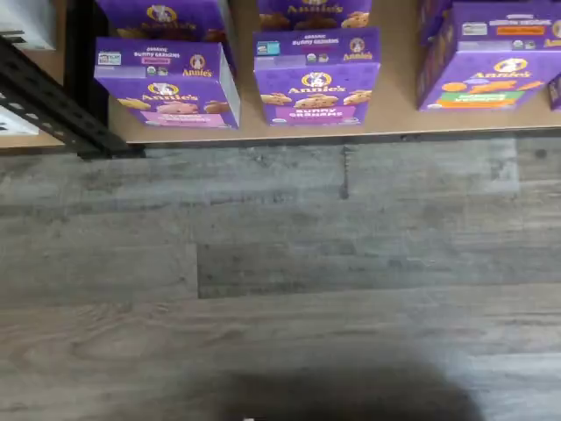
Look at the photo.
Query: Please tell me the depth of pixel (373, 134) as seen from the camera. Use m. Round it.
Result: 0.77 m
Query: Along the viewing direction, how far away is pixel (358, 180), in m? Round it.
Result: 0.83 m
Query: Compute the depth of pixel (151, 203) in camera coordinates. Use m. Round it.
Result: 0.84 m
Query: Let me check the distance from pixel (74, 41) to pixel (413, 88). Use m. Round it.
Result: 0.48 m
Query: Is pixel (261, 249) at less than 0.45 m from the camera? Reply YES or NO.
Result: NO
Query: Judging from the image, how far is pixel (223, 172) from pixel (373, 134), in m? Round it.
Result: 0.24 m
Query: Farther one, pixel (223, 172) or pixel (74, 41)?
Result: Pixel (223, 172)
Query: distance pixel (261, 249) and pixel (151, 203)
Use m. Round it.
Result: 0.19 m
